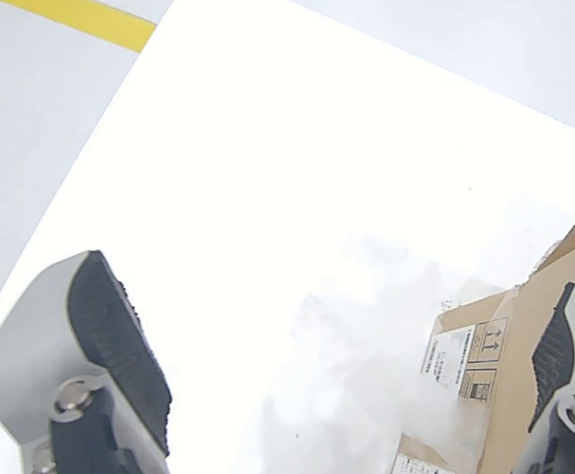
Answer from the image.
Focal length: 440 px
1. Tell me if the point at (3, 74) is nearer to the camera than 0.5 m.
no
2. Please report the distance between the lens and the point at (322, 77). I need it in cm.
51.2
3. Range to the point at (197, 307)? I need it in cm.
43.0
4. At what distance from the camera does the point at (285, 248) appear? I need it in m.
0.452
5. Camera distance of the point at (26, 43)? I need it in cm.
117.8
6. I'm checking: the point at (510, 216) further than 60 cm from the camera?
no
